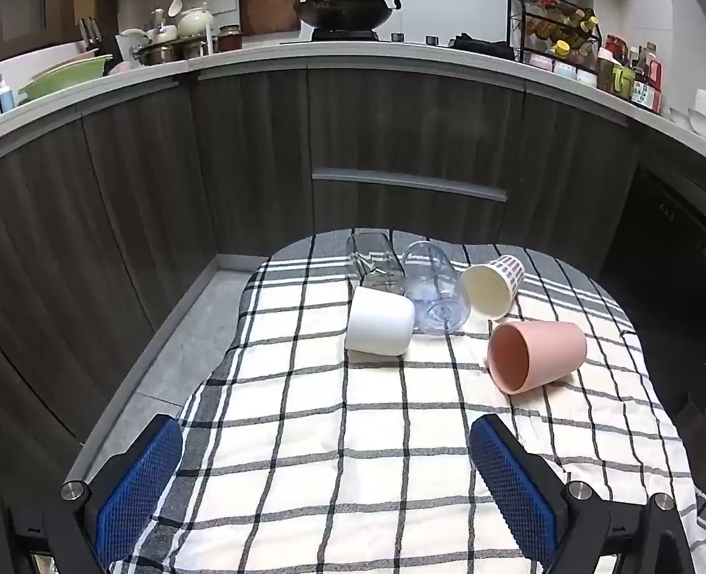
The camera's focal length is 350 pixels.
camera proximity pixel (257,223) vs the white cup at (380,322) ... The white cup at (380,322)
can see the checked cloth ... Yes
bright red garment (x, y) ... Not in frame
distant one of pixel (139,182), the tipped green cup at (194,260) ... Not in frame
